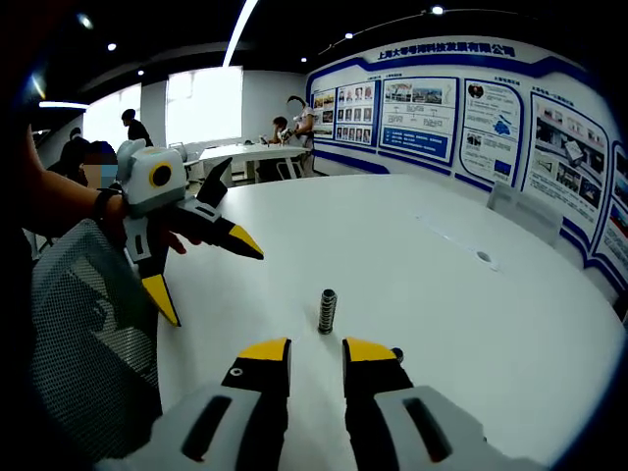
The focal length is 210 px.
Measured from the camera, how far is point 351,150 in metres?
3.25

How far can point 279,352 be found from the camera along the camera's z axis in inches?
3.27

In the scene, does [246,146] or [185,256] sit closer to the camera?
[185,256]

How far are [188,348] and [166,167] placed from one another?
0.19 metres

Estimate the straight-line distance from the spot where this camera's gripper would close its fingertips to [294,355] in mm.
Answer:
84

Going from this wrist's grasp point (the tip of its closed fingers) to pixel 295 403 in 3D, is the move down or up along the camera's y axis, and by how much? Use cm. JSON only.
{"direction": "down", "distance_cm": 8.0}

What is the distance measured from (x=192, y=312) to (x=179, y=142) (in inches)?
175.72

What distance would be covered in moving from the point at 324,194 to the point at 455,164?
78.36 inches

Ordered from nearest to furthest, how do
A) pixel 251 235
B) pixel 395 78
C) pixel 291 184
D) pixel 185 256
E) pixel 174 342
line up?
pixel 174 342 → pixel 185 256 → pixel 251 235 → pixel 291 184 → pixel 395 78

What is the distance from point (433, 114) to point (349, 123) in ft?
5.33

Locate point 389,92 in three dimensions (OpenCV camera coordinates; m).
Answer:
(0.985, -2.068, 2.186)

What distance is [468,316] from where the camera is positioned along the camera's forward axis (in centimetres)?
22.1

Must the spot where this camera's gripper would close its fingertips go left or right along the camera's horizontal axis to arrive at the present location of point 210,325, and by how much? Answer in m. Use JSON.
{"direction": "left", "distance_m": 0.130}

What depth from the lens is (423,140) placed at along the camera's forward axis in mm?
2031

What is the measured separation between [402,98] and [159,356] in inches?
119.36

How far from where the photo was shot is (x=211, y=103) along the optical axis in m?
3.08

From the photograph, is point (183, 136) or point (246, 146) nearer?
point (246, 146)

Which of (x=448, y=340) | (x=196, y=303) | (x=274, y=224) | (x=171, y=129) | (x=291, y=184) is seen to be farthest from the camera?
(x=171, y=129)

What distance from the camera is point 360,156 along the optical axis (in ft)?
10.16

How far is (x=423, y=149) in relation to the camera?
2.08 metres

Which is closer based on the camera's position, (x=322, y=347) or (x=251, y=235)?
(x=322, y=347)

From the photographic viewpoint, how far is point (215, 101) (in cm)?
309.9

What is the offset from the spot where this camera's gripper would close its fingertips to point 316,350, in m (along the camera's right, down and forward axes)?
(-0.006, 0.050, 0.066)

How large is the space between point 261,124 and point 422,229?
14.646 ft

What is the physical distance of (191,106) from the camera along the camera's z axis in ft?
9.52

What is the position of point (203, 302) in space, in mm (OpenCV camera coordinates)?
(-149, 79, 232)

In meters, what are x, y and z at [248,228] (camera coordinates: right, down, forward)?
(-0.145, -0.029, 0.416)
